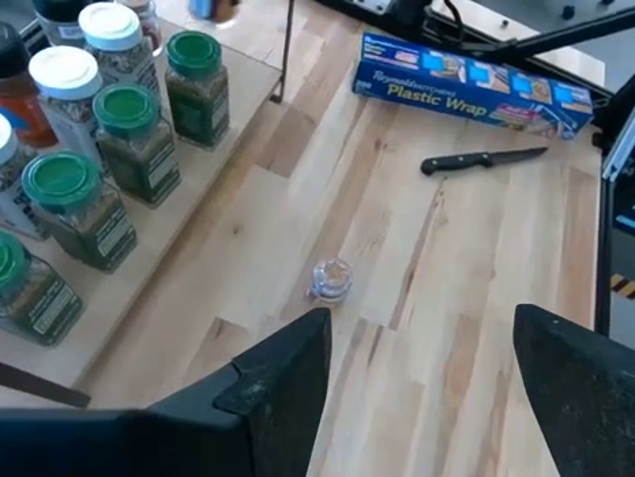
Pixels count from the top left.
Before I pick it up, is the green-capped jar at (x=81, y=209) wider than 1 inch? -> Yes
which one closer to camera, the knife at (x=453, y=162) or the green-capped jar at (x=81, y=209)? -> The green-capped jar
